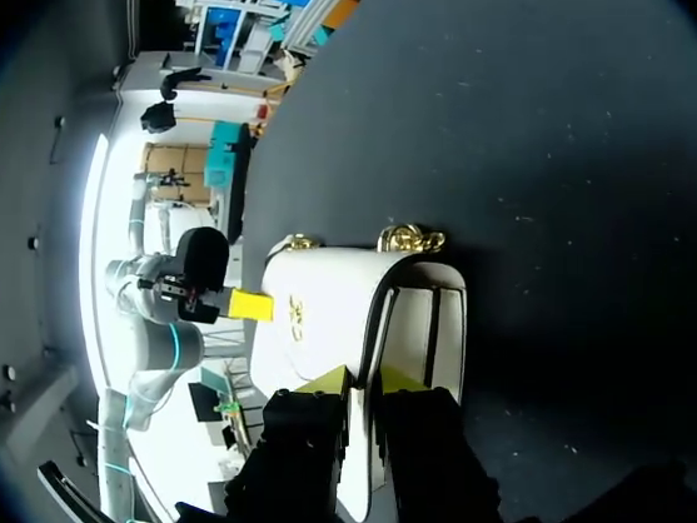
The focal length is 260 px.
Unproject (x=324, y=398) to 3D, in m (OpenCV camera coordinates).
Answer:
(-0.008, 0.046, 0.081)

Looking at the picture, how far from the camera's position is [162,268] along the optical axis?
0.921 feet

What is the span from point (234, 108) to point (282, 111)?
328.9 centimetres

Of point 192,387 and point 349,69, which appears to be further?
point 192,387

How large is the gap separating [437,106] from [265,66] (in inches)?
149.47

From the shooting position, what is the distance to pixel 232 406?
4.812 ft

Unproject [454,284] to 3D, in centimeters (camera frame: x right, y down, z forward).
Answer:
(4.7, 1.0, 11.1)

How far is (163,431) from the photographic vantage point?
7.366 feet

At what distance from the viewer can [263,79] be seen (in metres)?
2.758

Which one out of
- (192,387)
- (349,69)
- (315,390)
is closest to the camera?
(315,390)

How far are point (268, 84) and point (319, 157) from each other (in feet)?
11.767

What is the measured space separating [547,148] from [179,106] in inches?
151.70

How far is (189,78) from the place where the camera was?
219.8 centimetres

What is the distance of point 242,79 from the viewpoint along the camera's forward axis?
8.684 feet

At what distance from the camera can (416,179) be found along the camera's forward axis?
0.499 ft

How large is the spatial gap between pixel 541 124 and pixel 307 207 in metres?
0.257

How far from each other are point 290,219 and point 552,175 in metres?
0.317

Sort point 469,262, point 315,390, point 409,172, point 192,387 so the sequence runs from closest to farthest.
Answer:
point 315,390 < point 469,262 < point 409,172 < point 192,387

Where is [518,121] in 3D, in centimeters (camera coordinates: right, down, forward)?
(7.8, -6.5, 9.2)

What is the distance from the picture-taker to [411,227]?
14.7 centimetres

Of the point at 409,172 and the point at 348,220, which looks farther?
the point at 348,220

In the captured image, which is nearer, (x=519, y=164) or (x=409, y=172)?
(x=519, y=164)

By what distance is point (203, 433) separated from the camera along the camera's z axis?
254.8 cm
